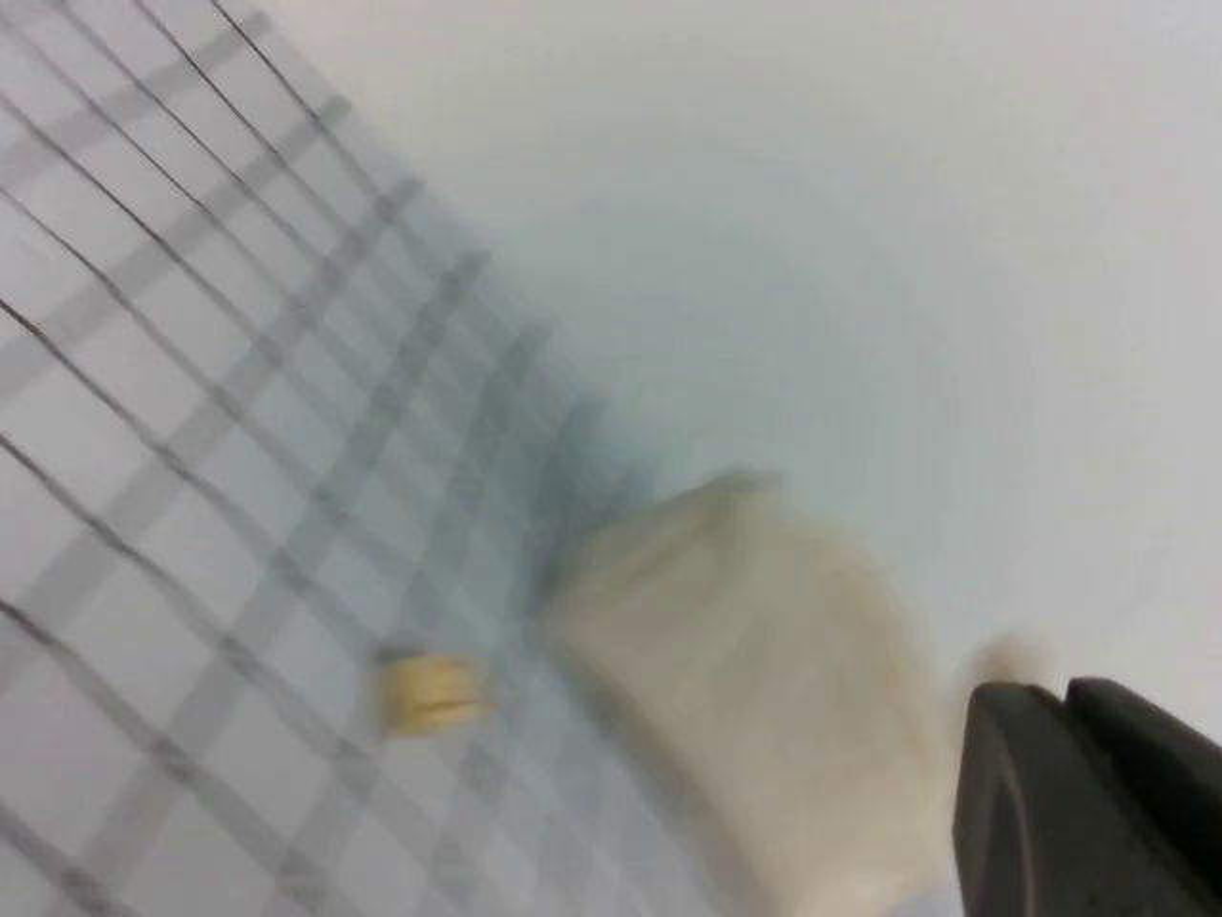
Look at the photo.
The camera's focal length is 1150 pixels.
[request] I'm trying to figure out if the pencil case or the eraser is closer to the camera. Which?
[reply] the eraser
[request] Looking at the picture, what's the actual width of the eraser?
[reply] about 1.0 inches
